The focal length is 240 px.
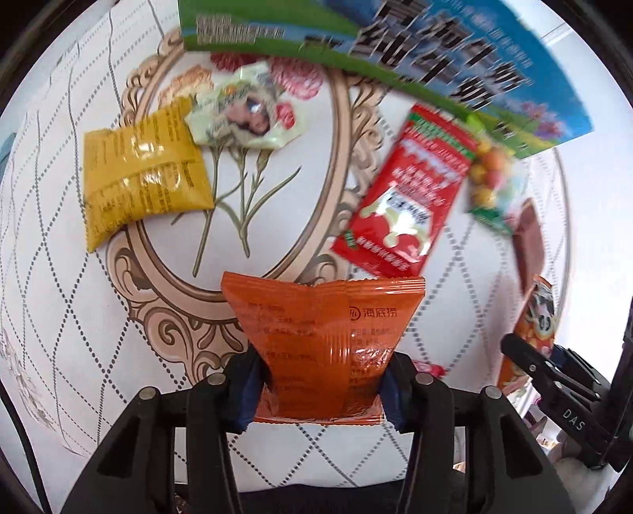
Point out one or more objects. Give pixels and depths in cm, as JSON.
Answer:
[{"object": "orange snack packet", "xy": [323, 336], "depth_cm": 8.2}, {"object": "pale green packet", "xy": [245, 115], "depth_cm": 12.9}, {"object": "yellow packet", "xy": [143, 178], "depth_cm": 11.8}, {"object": "long red packet", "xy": [404, 202], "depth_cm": 14.5}]

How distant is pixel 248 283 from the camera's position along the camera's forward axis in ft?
0.273

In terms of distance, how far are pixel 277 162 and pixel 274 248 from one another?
0.054 m

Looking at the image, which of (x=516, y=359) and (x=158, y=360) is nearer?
(x=516, y=359)

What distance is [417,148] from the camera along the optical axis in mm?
144

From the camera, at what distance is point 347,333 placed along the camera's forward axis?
83mm

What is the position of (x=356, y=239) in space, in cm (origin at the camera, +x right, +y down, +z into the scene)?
(2.3, -1.8, 14.5)

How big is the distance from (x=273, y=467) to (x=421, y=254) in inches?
8.47

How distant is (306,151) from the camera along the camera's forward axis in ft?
0.457

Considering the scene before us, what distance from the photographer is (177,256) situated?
0.131 meters

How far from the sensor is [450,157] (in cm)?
14.8

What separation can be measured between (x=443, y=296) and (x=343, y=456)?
16.8 cm

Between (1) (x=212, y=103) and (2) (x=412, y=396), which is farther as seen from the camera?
(1) (x=212, y=103)

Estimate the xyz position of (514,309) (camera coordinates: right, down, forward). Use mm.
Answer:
(188, 40, 175)

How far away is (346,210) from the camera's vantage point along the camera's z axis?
145mm

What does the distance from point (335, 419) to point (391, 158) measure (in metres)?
0.153

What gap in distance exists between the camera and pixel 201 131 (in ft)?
0.408

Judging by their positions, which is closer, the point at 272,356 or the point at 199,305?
the point at 272,356
